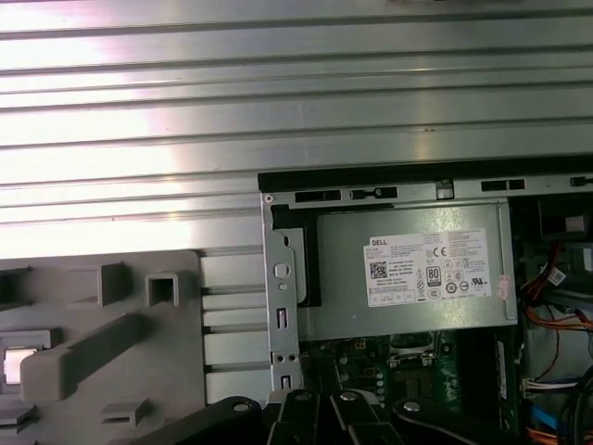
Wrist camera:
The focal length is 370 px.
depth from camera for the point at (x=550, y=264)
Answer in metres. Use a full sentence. From the viewpoint of this photo, the point at (x=550, y=264) is 0.325 m away.
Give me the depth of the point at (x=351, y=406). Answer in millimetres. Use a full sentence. Seen from the camera, the point at (x=351, y=406) lies at a depth of 105 mm.
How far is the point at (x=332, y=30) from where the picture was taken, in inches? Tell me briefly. The point at (x=332, y=30) sits 15.4 in from the camera.
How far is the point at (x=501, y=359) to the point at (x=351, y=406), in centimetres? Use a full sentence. Measured in 3D, the distance from the point at (x=501, y=359) to the point at (x=351, y=406) is 30.7 cm.
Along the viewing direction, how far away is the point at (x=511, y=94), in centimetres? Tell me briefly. The point at (x=511, y=94) is at a depth of 39.5 cm.
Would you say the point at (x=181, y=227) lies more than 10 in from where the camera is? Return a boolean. True
